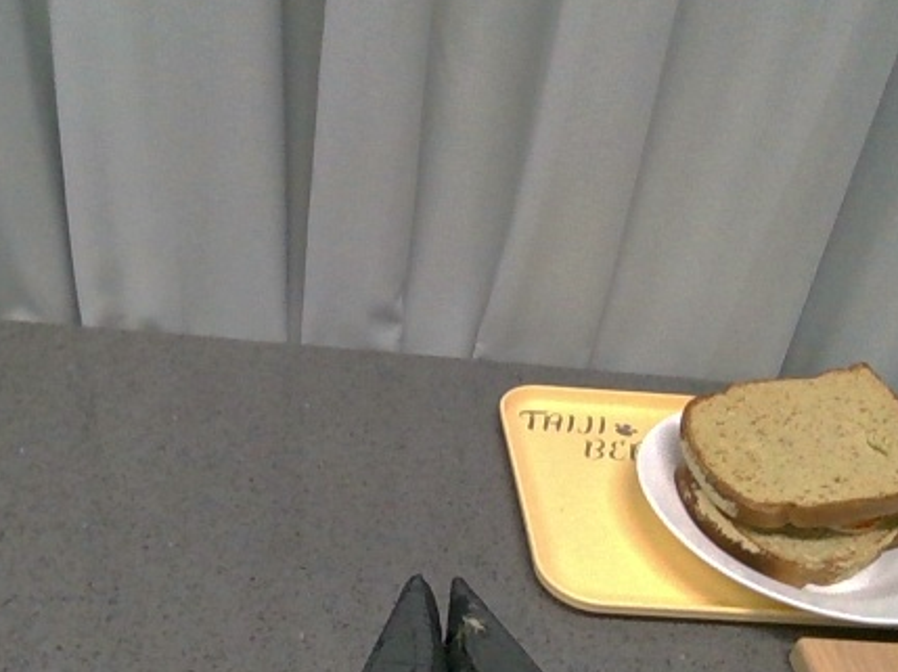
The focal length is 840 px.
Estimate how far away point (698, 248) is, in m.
0.631
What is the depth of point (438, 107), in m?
0.581
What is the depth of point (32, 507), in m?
0.511
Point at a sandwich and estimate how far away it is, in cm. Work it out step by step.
Pixel: (817, 474)
Opposite edges: (768, 379), (870, 562)
Apparent span = √((870 − 768)² + (562 − 379)²) = 210 px
Real span ≈ 12.5 cm
Depth = focal length × real span / apparent span = 840 × 12.5 / 210 = 50.0 cm
